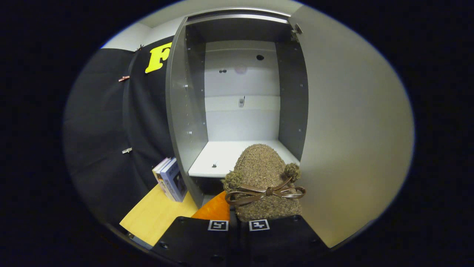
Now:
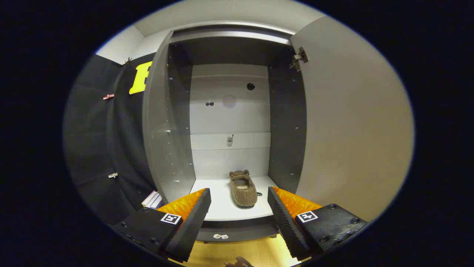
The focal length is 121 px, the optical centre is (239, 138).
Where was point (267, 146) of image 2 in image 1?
[277, 109]
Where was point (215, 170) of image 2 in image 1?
[227, 130]
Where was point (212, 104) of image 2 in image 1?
[224, 71]
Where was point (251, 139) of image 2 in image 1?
[262, 102]
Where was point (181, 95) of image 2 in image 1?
[197, 65]
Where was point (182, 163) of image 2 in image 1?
[196, 123]
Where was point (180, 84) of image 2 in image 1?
[196, 56]
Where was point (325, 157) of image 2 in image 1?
[325, 102]
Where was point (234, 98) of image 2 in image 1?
[245, 66]
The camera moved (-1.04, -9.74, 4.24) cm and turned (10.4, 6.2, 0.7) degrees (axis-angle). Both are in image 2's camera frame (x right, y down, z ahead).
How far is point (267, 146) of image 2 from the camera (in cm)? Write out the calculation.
Same point in image 1: (277, 109)
Lens distortion: too large to triangulate
Depth by eye ≈ 53.9 cm
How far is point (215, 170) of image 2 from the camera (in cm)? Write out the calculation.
Same point in image 1: (227, 130)
Lens distortion: too large to triangulate
Depth by eye ≈ 53.0 cm
